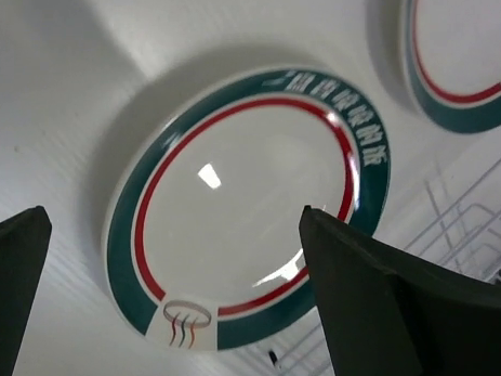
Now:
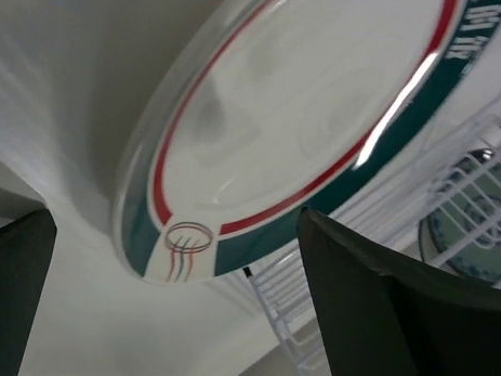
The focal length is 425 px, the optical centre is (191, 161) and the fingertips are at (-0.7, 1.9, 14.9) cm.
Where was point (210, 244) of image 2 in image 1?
[210, 322]
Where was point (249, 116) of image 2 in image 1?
[212, 219]
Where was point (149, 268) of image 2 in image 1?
[150, 330]
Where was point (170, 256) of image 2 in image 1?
[171, 326]
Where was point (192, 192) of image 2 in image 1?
[181, 278]
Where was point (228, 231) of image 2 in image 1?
[226, 313]
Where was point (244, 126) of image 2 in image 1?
[210, 226]
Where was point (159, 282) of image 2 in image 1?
[163, 345]
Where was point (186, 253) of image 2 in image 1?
[187, 327]
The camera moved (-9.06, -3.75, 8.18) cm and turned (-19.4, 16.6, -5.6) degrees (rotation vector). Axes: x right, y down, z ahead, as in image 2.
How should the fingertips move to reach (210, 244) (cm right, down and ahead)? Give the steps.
In image 1: (210, 322)
Lens distortion: small
With the camera's turn undone = (210, 322) rotated by (19.4, -16.6, 5.6) degrees = (78, 168)
Parallax in x = 78 - 210 = -132 px
Pixels from centre = 78 - 191 = -113 px
Depth = (focal length * move right - pixels from centre * move ahead) / parallax = (425 * (-9.06) - (-113) * 8.18) / (-132) = (-3850.5 - (-924.34)) / (-132) = -2926.16 / (-132) = 22.2 cm
Right of the camera = (x - centre x) * depth / focal length = (210 - 191) * 22.2 / 425 = 1.0 cm
Down from the camera = (y - centre y) * depth / focal length = (244 - 161) * 22.2 / 425 = 4.3 cm
From the fingertips = (right, down, depth) - fingertips = (1.0, 4.3, 22.2) - (-0.7, 1.9, 14.9) = (1.7, 2.4, 7.3) cm
Is that point where the fingertips would close? no
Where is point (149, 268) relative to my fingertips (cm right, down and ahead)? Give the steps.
In image 1: (150, 330)
Lens distortion: small
With the camera's turn undone = (150, 330) rotated by (19.4, -16.6, 5.6) degrees = (16, 173)
Parallax in x = 16 - 149 = -133 px
Pixels from centre = 16 - 191 = -175 px
Depth = (focal length * move right - pixels from centre * move ahead) / parallax = (425 * (-9.06) - (-175) * 8.18) / (-133) = (-3850.5 - (-1431.5)) / (-133) = -2419 / (-133) = 18.2 cm
Right of the camera = (x - centre x) * depth / focal length = (149 - 191) * 18.2 / 425 = -1.8 cm
Down from the camera = (y - centre y) * depth / focal length = (268 - 161) * 18.2 / 425 = 4.6 cm
From the fingertips = (right, down, depth) - fingertips = (-1.8, 4.6, 18.2) - (-0.7, 1.9, 14.9) = (-1.1, 2.7, 3.3) cm
Is that point where the fingertips would close? no
